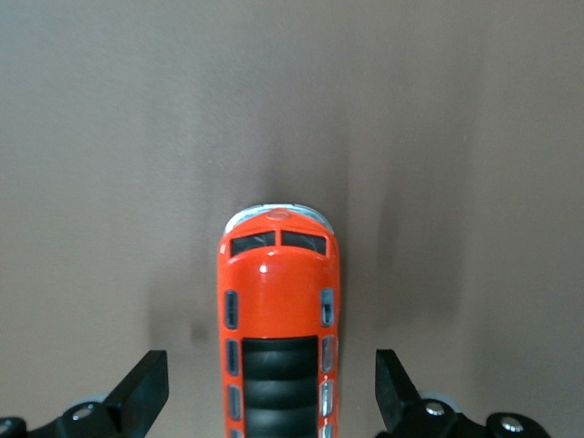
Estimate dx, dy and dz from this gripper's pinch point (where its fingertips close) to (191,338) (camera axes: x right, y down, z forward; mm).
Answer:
(-42, -4, 15)

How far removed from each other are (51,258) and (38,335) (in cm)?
4.0

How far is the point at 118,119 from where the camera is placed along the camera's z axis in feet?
0.535

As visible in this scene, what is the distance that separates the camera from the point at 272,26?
0.527 ft

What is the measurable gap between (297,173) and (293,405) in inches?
3.92

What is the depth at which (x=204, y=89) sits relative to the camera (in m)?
0.163

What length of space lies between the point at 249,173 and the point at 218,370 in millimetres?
102

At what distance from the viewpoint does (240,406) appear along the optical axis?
0.133 metres

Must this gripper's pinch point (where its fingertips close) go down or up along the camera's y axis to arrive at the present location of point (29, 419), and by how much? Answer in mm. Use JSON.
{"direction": "down", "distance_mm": 39}

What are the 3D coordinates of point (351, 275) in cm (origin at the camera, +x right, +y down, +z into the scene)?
(2.9, 2.6, 17.8)

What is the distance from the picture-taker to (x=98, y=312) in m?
0.175

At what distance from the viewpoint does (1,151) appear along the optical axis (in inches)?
6.41

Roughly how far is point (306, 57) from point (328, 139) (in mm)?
38

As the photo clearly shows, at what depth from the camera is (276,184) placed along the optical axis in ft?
0.559

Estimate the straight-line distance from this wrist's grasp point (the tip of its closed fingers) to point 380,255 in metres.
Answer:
0.072

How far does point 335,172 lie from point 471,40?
0.088 meters

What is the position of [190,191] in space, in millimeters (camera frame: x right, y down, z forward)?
(-50, -15, 169)

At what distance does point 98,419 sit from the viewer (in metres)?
0.101

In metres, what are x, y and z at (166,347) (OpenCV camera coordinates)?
(-0.065, 0.063, 0.179)

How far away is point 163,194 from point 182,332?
2.75 inches

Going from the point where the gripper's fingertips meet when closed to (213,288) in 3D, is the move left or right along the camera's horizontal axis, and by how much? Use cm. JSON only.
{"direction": "left", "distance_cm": 3.0}

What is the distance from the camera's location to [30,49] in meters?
0.158
